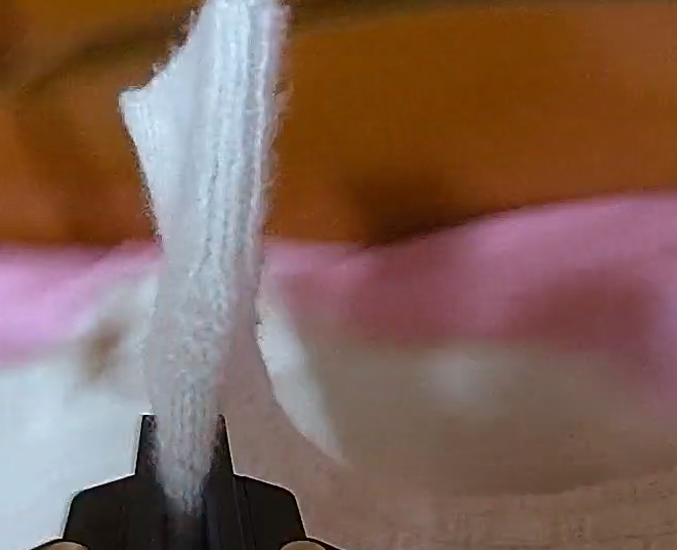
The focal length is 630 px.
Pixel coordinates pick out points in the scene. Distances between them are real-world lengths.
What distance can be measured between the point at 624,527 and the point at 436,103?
0.210 meters

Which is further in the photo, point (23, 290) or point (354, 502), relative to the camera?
point (23, 290)

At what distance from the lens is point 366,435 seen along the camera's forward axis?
27.1cm

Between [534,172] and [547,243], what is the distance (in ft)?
0.132

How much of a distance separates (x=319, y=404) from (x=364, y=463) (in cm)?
3.6

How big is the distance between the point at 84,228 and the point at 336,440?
0.207 meters

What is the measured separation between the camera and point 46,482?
261mm

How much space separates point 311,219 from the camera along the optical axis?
1.157ft

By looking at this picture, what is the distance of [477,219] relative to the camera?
359 mm

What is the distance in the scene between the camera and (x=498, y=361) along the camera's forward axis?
29.4 cm

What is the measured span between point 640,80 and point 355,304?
193 mm

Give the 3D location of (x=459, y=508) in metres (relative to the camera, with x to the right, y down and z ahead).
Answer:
(0.054, 0.094, 0.246)

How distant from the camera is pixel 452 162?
1.071ft

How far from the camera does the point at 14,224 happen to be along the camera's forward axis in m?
0.358

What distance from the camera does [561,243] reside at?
0.341m

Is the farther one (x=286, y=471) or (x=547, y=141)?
(x=547, y=141)

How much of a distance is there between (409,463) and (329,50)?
7.33 inches

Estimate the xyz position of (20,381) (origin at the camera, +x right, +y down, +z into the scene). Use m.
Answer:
(-0.170, 0.059, 0.309)

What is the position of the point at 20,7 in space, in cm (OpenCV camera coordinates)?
(-14.4, -13.0, 25.4)

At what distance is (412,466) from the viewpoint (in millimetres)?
261

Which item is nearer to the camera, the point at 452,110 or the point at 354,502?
the point at 354,502
